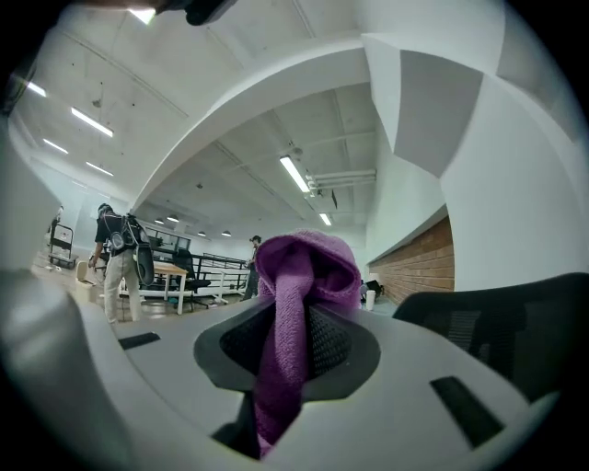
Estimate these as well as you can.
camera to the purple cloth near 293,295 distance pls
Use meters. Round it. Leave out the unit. 0.09
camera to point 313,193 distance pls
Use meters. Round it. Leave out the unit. 3.22
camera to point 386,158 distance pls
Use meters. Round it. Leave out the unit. 1.35
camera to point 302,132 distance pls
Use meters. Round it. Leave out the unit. 2.04
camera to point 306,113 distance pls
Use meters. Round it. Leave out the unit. 1.69
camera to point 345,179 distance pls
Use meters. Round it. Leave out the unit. 2.48
